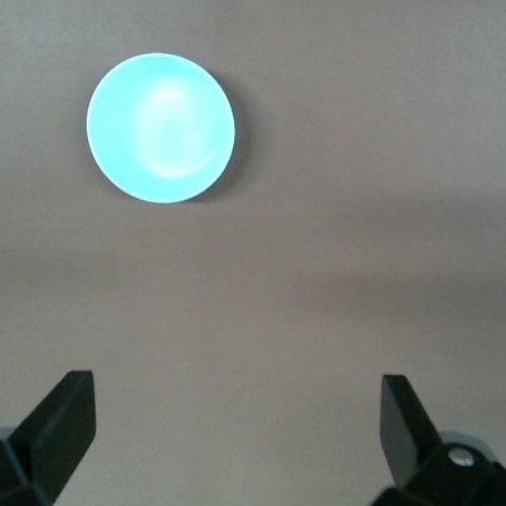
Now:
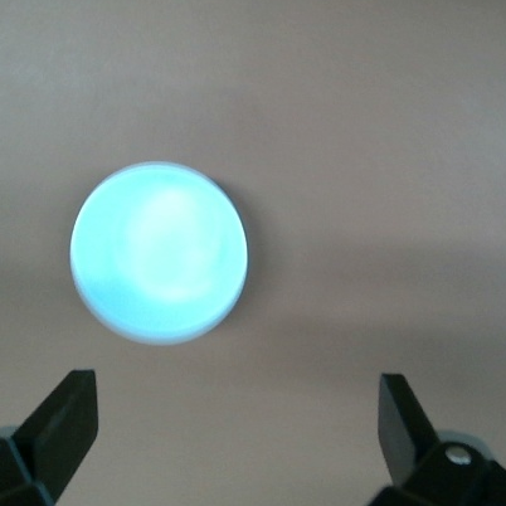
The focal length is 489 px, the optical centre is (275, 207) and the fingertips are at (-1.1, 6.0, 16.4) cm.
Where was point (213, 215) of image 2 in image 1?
[206, 102]
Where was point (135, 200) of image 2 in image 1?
[137, 90]
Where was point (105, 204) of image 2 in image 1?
[111, 93]
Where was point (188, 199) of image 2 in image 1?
[184, 88]
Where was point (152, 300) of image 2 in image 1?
[158, 176]
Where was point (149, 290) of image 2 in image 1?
[154, 167]
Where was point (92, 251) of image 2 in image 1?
[104, 135]
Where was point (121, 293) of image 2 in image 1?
[132, 171]
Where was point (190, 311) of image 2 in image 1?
[190, 183]
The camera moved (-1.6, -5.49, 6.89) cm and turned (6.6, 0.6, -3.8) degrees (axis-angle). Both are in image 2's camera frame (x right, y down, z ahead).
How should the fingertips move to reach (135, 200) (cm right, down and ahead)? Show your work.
Match in image 1: (137, 90)
Lens distortion: small
Without the rotation = (137, 90) rotated by (-6.6, -0.6, 3.8) degrees = (141, 139)
Disparity in y = 139 - 200 = -61 px
Pixels from centre = 139 - 207 = -68 px
Depth = (focal length · move down - pixels from centre · move ahead) / disparity = (489 · (-5.49) - (-68) · 6.89) / (-61) = (-2684.61 - (-468.52)) / (-61) = -2216.09 / (-61) = 36.3 cm
Right of the camera = (x - centre x) · depth / focal length = (135 - 275) · 36.3 / 489 = -10.4 cm
Down from the camera = (y - centre y) · depth / focal length = (200 - 207) · 36.3 / 489 = -0.5 cm
From the fingertips = (right, down, depth) - fingertips = (-10.4, -0.5, 36.3) - (-1.1, 6.0, 16.4) = (-9.3, -6.5, 19.9) cm
Between the fingers? no
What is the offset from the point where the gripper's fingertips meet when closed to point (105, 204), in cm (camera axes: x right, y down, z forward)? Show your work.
Match in image 1: (111, 93)
Lens distortion: small
Without the rotation = (111, 93) rotated by (-6.6, -0.6, 3.8) degrees = (115, 140)
Disparity in y = 140 - 204 = -64 px
Pixels from centre = 140 - 207 = -67 px
Depth = (focal length · move down - pixels from centre · move ahead) / disparity = (489 · (-5.49) - (-67) · 6.89) / (-64) = (-2684.61 - (-461.63)) / (-64) = -2222.98 / (-64) = 34.7 cm
Right of the camera = (x - centre x) · depth / focal length = (105 - 275) · 34.7 / 489 = -12.1 cm
Down from the camera = (y - centre y) · depth / focal length = (204 - 207) · 34.7 / 489 = -0.2 cm
From the fingertips = (right, down, depth) - fingertips = (-12.1, -0.2, 34.7) - (-1.1, 6.0, 16.4) = (-11.0, -6.2, 18.3) cm
Between the fingers? no
